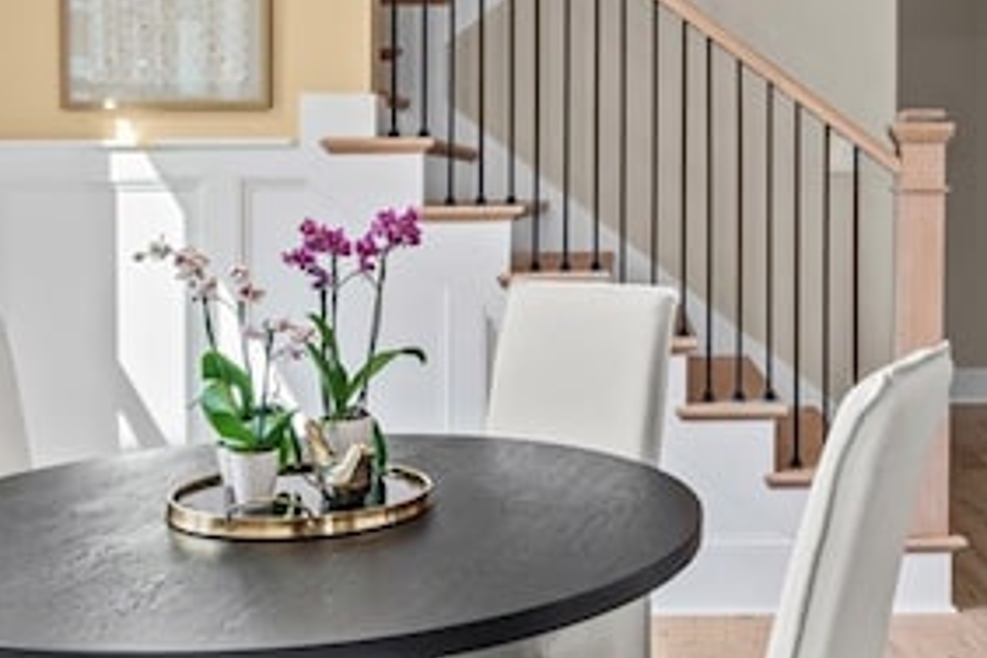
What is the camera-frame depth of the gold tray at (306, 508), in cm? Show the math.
Edges: (165, 511), (431, 499)
True size parallel to the image plane ≈ 35.0 cm
Size in pixels = √((431 - 165)² + (511 - 499)²) = 266 px
Focal length ≈ 1470 px
Depth = focal length × true size / size in pixels = 1470 × 35.0 / 266 = 193.4 cm
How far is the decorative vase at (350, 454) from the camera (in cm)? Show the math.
Edges: (345, 415), (345, 510)
True size parallel to the image plane ≈ 13.2 cm
Size in pixels = 510 - 415 = 95 px
Depth = focal length × true size / size in pixels = 1470 × 13.2 / 95 = 204.3 cm
